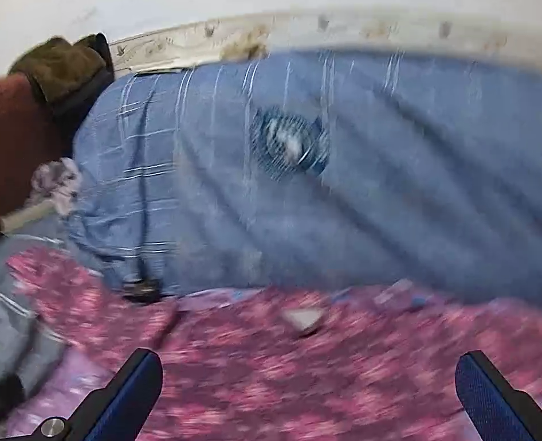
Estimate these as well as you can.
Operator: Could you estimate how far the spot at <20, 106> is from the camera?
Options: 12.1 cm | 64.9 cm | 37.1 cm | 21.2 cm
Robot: 64.9 cm
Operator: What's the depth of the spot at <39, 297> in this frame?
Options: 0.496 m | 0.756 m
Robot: 0.496 m
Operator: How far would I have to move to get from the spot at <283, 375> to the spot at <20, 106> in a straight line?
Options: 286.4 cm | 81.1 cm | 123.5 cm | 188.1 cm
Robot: 81.1 cm
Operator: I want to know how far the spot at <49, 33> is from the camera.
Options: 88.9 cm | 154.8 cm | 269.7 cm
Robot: 88.9 cm
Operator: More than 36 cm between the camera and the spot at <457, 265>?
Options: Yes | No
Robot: Yes
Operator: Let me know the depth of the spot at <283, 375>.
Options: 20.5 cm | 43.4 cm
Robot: 43.4 cm
